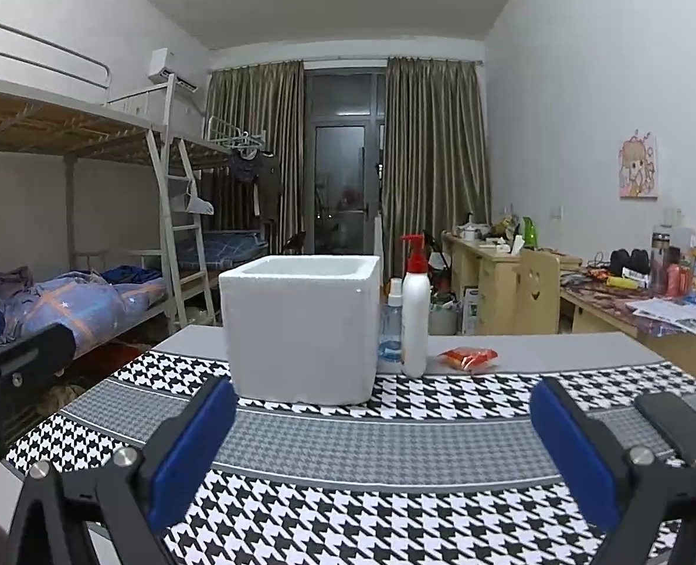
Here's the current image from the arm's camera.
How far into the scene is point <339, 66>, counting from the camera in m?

about 3.70 m

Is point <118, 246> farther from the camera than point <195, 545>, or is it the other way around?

point <118, 246>

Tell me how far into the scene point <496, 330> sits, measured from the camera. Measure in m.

about 1.91 m

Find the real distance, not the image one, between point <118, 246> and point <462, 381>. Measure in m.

about 3.15 m

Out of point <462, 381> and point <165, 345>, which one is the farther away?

point <165, 345>

